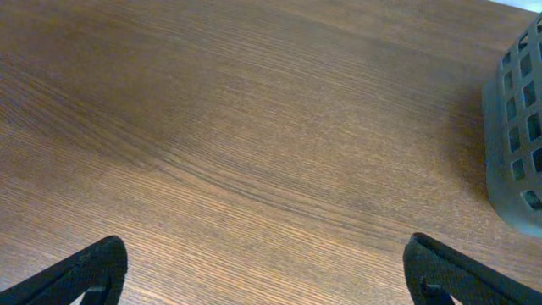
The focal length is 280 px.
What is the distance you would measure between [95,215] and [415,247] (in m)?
0.275

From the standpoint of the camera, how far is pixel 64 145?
28.7 cm

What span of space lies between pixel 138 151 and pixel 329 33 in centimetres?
28.7

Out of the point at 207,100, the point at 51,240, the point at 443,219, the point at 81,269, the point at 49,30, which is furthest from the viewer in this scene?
the point at 49,30

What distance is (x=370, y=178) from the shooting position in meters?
0.290

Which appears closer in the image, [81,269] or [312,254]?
[81,269]

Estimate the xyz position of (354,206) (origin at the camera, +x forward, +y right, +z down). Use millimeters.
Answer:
(277, 83, 53)

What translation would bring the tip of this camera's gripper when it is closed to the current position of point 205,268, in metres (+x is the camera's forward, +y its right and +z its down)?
(0.150, -0.058, 0.070)

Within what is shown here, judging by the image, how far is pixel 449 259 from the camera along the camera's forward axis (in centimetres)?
7.7

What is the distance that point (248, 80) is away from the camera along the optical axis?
0.335 m

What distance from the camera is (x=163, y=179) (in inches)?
10.92

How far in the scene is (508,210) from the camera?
10.36 inches

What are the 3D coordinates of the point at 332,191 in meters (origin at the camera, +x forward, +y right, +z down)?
(0.281, 0.062, 0.039)

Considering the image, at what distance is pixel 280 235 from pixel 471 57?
1.165 ft

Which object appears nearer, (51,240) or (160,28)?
(51,240)

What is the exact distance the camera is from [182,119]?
308 mm

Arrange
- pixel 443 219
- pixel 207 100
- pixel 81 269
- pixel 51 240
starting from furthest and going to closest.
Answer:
1. pixel 207 100
2. pixel 443 219
3. pixel 51 240
4. pixel 81 269

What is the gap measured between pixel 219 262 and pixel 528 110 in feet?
1.043

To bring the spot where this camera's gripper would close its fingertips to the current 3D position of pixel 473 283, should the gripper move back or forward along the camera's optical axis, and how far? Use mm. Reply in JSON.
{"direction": "back", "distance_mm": 29}

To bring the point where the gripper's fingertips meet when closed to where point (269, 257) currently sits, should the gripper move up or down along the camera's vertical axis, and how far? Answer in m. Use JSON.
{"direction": "down", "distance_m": 0.062}

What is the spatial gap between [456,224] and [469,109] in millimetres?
149

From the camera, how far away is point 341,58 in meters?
0.358

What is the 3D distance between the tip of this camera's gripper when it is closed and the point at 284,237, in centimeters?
17.2

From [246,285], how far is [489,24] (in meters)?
0.485

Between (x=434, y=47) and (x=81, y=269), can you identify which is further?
(x=434, y=47)

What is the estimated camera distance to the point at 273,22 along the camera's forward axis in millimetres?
379

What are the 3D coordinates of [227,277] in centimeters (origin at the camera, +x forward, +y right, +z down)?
(24.3, -3.9, 11.0)
